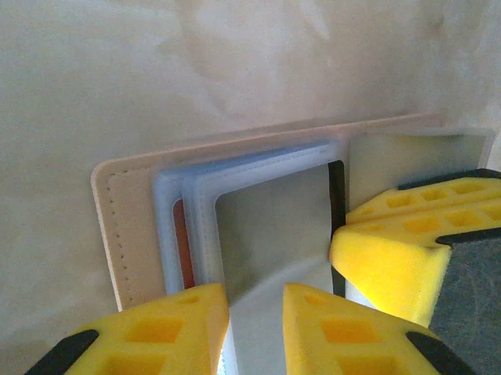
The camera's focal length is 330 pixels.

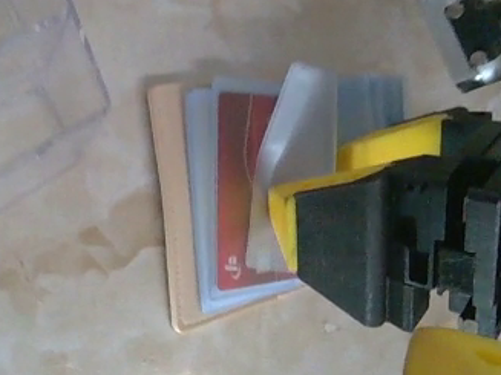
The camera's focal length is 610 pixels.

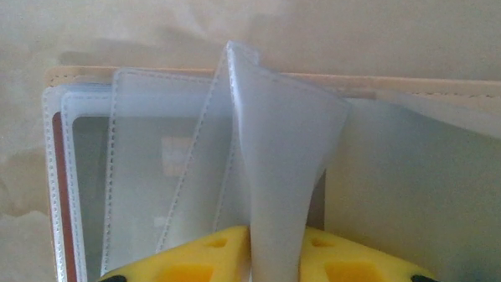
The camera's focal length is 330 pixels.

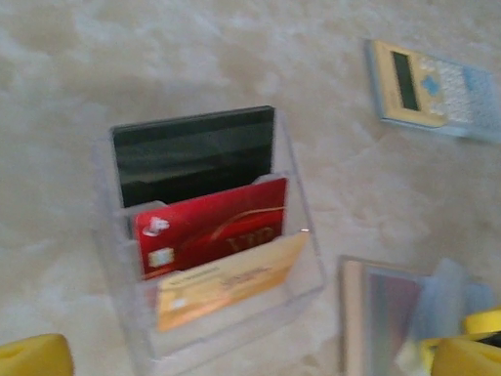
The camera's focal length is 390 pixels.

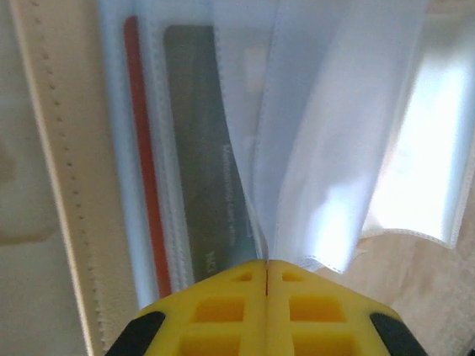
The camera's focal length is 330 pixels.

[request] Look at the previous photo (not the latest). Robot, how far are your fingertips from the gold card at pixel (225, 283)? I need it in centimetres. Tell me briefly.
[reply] Around 11.3 centimetres, I'd say.
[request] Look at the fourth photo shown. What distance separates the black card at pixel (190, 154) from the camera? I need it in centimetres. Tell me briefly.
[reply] Maybe 18.5 centimetres.
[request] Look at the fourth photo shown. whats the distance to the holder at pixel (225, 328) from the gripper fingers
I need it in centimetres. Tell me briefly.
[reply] 14.1 centimetres.
